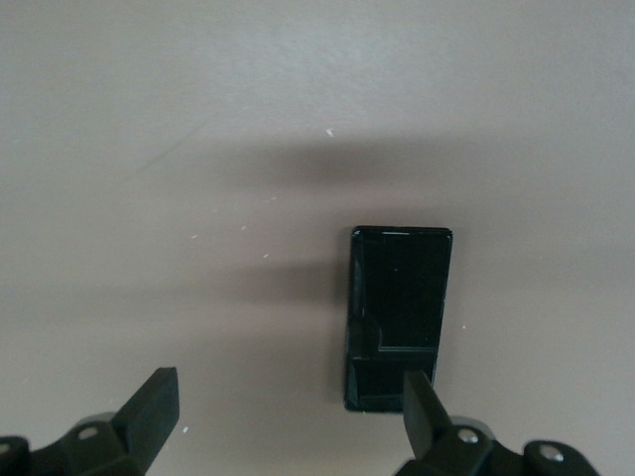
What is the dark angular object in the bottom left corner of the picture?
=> It is one of the gripper's black fingers.
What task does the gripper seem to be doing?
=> Reaching for a phone
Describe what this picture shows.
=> A dark phone lies on a plain, pale greyish surface with a few small white specks, while the two black fingers of a gripper reach in from the bottom edge.
Of the phone at (399, 308) and the surface at (47, 415), which one is farther from the camera? Answer in a sentence.
=> Comparing the surface at (47, 415) with the phone at (399, 308), the object at greater depth is the surface at (47, 415).
How far away does the surface at (461, 402) sit from the point where this was shot? Answer in a sentence.
=> The camera is separated from the surface at (461, 402) by 0.324 metres.
